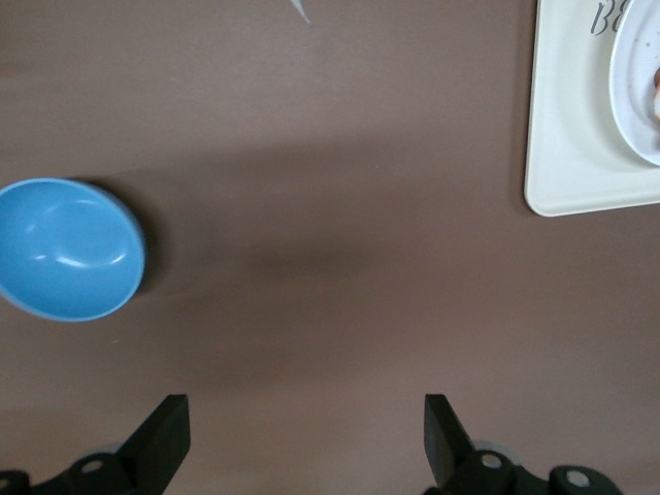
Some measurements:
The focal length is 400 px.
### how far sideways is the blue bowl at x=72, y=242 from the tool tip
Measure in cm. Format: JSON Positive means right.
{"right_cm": -24.8}

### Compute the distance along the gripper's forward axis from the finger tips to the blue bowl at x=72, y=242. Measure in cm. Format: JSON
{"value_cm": 23.2}

